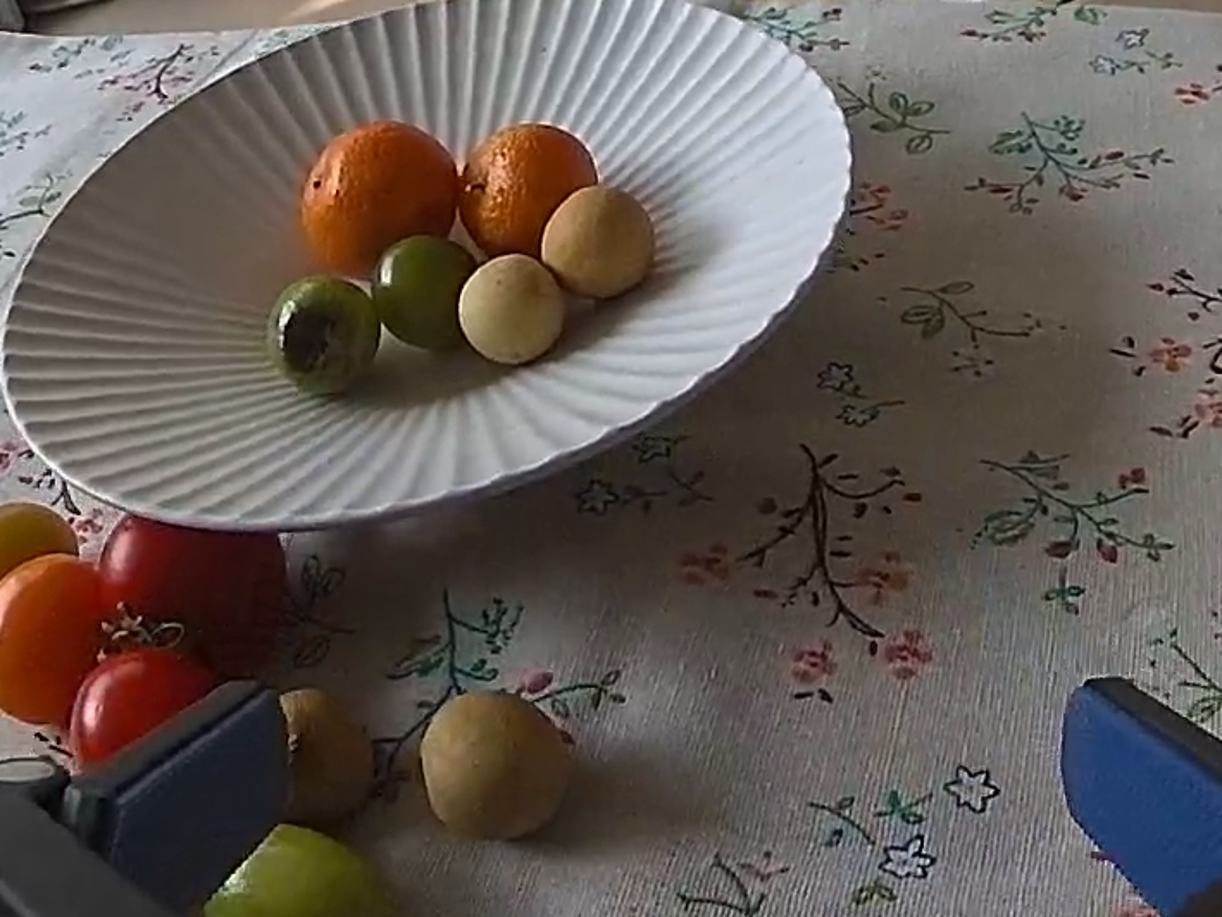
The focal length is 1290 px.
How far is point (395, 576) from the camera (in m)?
0.266
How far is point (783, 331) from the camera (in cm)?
30.8
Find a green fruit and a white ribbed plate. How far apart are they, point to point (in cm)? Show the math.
Green fruit: at (324, 324), depth ≈ 28.3 cm
White ribbed plate: at (143, 380), depth ≈ 28.8 cm
Difference in the image plane ≈ 4.9 cm
Depth difference = 28.8 - 28.3 = 0.5 cm
Total distance = √(difference in the image plane² + depth difference²) = √(4.9² + 0.5²) = 4.9 cm
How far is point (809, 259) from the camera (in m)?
0.258
